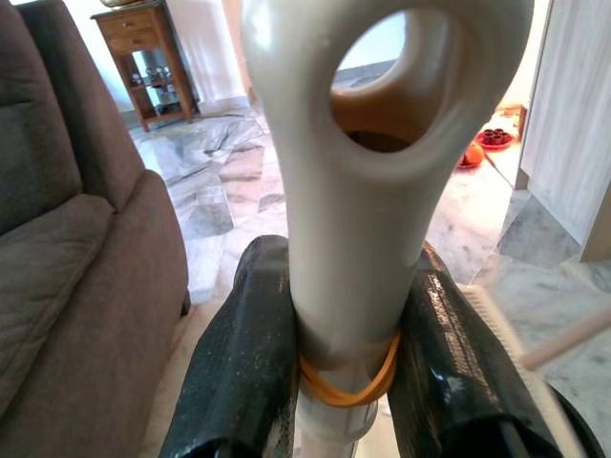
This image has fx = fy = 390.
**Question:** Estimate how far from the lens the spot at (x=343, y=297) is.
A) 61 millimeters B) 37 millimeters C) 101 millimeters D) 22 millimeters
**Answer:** A) 61 millimeters

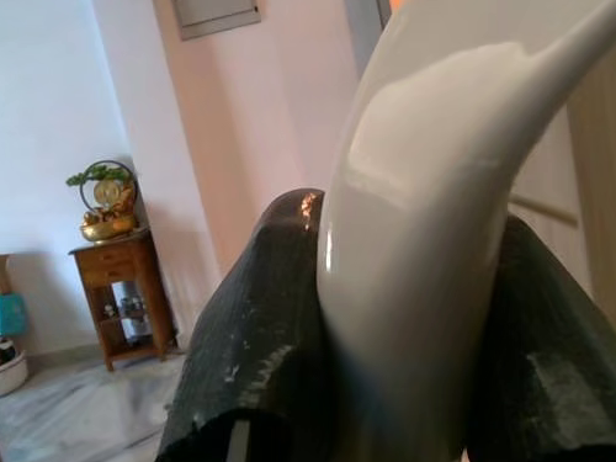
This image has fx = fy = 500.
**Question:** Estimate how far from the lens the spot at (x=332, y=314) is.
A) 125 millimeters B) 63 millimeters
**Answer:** B) 63 millimeters

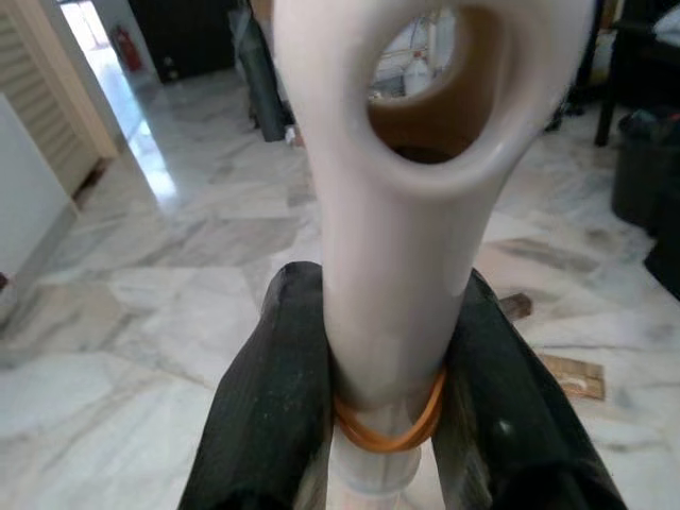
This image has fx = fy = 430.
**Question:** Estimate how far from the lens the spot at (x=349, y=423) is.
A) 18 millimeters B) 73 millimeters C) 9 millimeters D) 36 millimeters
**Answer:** B) 73 millimeters

